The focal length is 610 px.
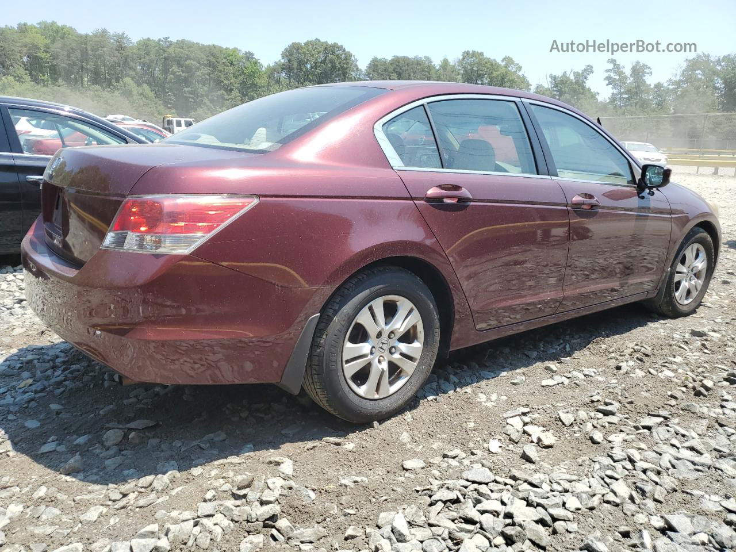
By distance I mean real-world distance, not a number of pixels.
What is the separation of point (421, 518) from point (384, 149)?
1605mm

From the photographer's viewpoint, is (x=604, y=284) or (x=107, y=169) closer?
(x=107, y=169)

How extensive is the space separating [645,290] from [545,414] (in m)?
1.80

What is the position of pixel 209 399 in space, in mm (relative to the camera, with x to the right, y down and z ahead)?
(-819, 638, 3148)

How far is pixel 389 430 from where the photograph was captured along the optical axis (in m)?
2.92

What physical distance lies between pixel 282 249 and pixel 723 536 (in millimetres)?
1935

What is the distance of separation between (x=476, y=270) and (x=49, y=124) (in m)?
4.72

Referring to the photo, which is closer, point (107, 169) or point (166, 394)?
point (107, 169)

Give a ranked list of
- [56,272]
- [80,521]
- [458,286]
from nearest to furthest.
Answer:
[80,521] → [56,272] → [458,286]

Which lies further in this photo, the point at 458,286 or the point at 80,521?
the point at 458,286

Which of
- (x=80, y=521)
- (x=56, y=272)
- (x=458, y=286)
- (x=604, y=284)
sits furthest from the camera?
(x=604, y=284)

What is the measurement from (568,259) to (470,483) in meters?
1.68

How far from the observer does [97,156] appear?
8.39 feet

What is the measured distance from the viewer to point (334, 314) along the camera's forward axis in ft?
8.59

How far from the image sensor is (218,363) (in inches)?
95.9

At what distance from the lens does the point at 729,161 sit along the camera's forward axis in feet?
87.1

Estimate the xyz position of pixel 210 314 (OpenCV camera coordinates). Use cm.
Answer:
(-61, 15, 234)

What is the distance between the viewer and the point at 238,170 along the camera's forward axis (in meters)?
2.37

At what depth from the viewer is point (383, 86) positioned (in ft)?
10.5

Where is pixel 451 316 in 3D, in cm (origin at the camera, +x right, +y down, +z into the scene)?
(43, 21, 314)

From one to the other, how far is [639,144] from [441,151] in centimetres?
2558

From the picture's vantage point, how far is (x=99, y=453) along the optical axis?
8.67ft

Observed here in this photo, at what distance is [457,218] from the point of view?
118 inches
